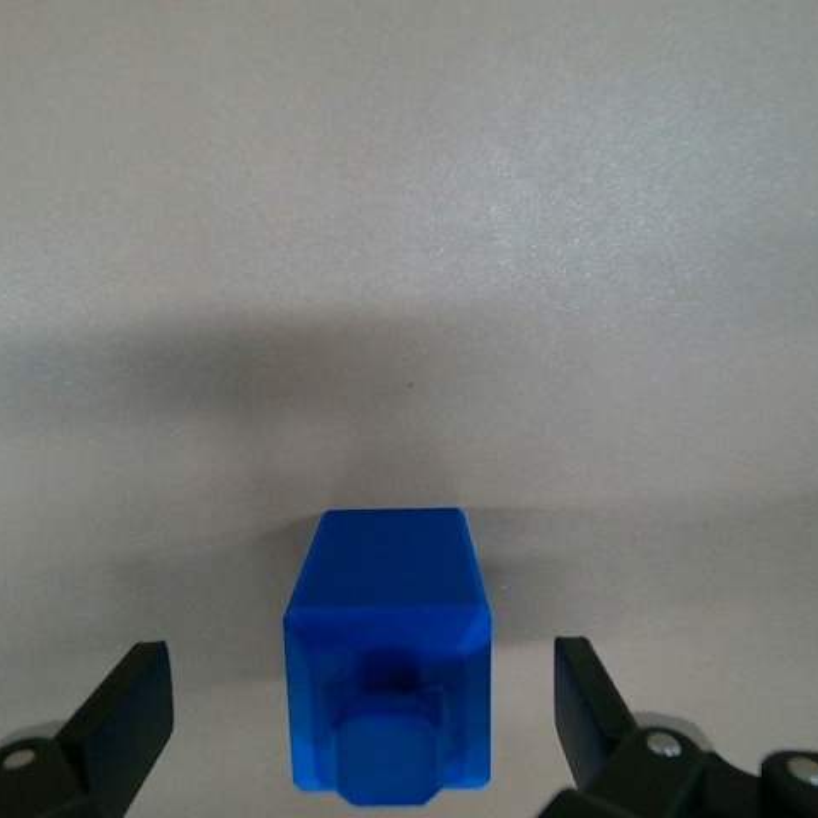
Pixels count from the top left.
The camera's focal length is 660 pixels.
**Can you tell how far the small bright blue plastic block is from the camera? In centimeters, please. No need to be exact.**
15

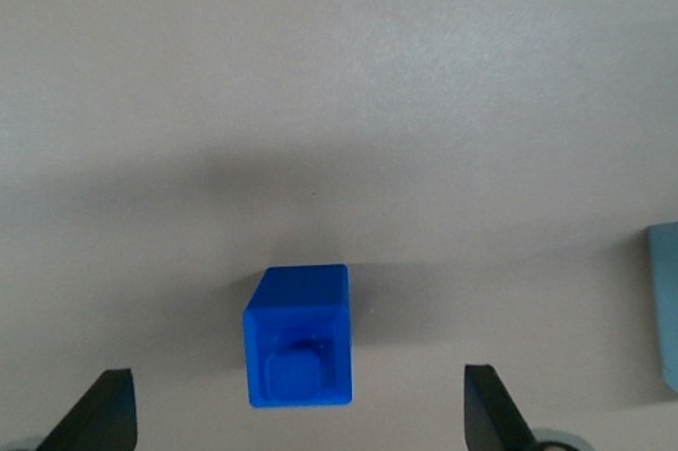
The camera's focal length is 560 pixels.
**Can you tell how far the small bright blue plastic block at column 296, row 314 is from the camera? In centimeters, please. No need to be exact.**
24

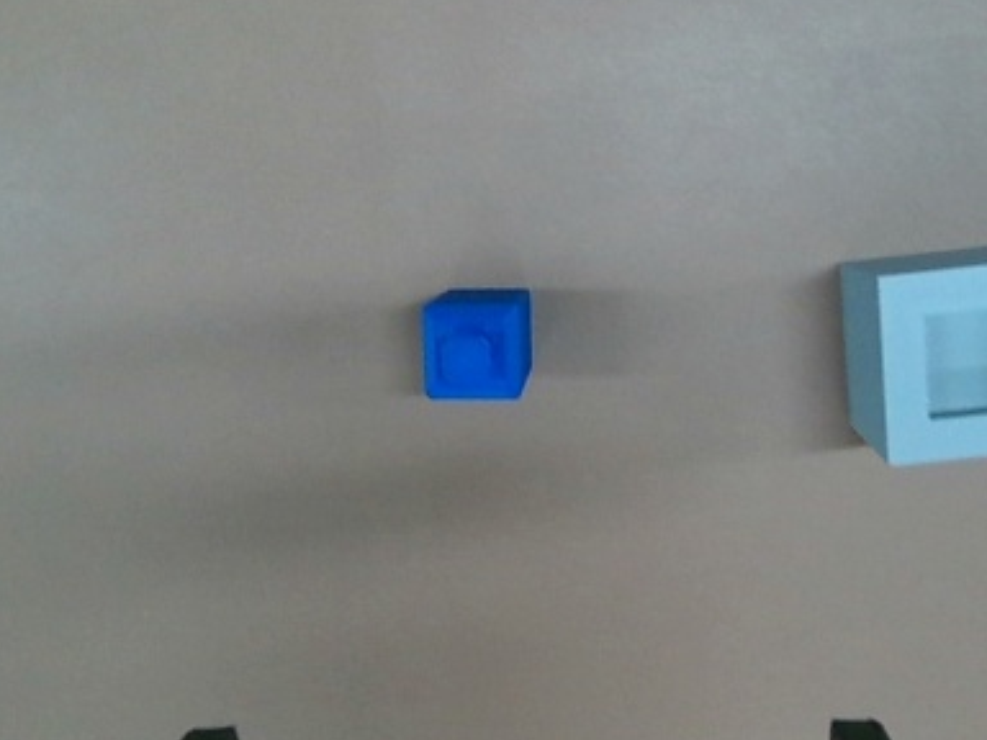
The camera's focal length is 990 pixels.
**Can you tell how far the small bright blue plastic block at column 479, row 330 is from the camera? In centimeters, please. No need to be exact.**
46

